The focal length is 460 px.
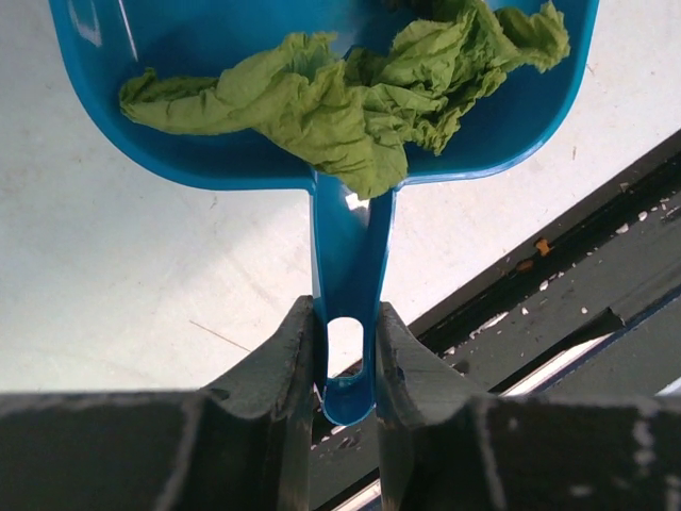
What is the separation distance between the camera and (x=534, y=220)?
239mm

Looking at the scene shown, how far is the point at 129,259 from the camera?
21.0 centimetres

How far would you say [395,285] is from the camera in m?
0.237

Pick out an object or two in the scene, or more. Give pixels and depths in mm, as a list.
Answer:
- crumpled green scrap [348,100]: 96 mm

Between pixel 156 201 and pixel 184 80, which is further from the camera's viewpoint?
pixel 156 201

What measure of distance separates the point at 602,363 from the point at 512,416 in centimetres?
28.3

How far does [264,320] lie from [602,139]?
19.7cm

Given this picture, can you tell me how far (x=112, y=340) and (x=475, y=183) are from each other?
7.56 inches

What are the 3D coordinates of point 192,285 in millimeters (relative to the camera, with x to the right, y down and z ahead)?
(-70, 14, 219)

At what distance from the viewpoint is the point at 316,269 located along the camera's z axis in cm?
11.9

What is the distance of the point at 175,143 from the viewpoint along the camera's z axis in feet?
0.364

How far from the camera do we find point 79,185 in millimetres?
197

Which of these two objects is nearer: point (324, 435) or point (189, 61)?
point (189, 61)

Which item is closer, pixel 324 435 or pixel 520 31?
pixel 520 31

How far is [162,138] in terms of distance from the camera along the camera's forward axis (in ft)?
0.355

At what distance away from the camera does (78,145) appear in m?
0.192

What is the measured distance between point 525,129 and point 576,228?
0.156m

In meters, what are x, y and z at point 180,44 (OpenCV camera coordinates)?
(-0.038, -0.050, 0.110)
